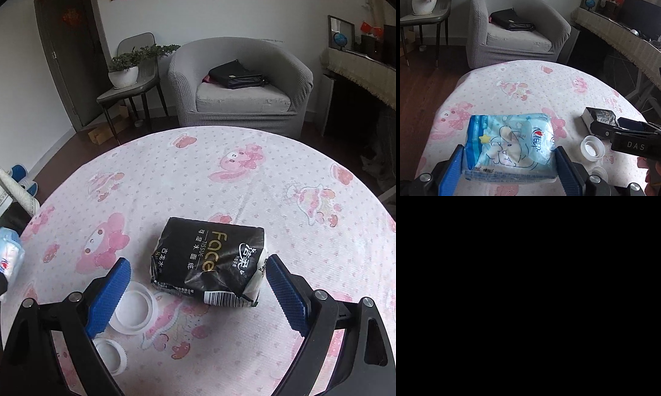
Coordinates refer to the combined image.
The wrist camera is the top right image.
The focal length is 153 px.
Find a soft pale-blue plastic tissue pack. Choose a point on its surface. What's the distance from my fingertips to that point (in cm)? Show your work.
Where the fingertips would meet: at (509, 147), depth: about 13.1 cm
Soft pale-blue plastic tissue pack: at (509, 148), depth: about 10.9 cm
Ahead = object depth - fingertip depth = 10.9 - 13.1 = -2.2 cm
Right of the fingertips: about 0.1 cm
Down from the fingertips: about -0.5 cm
Distance = sqrt(ahead^2 + right^2 + down^2) = sqrt((-2.2)^2 + 0.1^2 + (-0.5)^2) = 2.3 cm
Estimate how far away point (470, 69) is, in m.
1.206
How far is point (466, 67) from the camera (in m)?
1.215
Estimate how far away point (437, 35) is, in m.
1.001
